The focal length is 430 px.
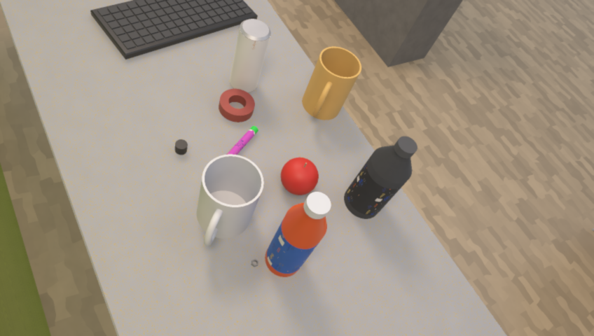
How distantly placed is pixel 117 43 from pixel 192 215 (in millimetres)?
364

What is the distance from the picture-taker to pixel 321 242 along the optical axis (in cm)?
68.5

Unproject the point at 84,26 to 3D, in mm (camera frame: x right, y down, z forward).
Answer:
(-395, -263, 801)

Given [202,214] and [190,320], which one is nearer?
[190,320]

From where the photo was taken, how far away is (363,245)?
2.307ft

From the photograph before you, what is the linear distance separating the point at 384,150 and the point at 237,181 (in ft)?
0.742

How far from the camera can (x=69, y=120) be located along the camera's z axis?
68.6 centimetres

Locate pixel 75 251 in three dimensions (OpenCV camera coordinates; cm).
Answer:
(-76.7, 28.9, 149.2)

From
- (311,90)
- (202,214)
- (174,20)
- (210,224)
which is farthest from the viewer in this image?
(174,20)

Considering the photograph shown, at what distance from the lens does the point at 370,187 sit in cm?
66.3

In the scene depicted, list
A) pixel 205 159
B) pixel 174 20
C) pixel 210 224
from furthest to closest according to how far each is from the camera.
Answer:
pixel 174 20 → pixel 205 159 → pixel 210 224

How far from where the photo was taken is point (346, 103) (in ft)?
7.354

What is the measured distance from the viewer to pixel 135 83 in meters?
0.760

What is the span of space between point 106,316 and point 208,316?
1010 mm

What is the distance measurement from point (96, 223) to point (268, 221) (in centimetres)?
24.9

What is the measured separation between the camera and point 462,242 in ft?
6.396

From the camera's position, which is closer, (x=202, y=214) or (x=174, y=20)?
(x=202, y=214)

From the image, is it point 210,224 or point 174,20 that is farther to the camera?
point 174,20

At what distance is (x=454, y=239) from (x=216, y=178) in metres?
1.573

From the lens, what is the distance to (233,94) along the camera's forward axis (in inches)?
30.72

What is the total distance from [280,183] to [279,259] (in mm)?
164

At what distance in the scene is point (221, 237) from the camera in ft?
2.108

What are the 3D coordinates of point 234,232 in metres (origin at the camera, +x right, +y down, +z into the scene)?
(-0.092, 0.094, 0.634)
